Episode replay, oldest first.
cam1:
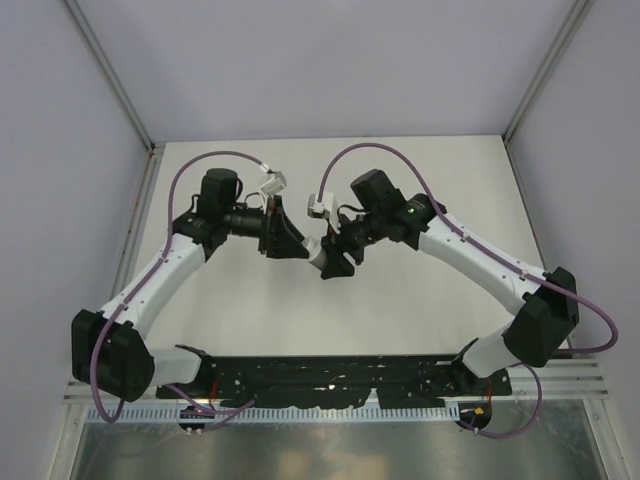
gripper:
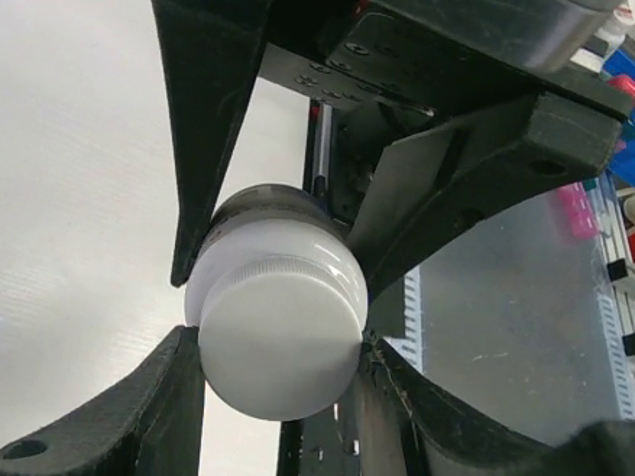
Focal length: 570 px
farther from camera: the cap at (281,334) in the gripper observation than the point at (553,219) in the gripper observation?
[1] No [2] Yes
[1]
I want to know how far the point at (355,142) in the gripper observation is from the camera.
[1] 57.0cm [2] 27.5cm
[1]
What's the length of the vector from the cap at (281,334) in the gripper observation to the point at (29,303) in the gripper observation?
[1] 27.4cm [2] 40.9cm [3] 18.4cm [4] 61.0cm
[1]
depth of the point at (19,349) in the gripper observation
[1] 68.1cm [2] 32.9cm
[2]
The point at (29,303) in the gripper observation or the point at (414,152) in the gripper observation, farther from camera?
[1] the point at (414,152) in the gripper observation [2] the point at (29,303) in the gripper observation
[2]
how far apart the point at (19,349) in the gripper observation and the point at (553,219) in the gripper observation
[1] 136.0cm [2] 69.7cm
[2]
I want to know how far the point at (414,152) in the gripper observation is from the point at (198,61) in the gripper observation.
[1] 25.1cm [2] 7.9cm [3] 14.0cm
[2]
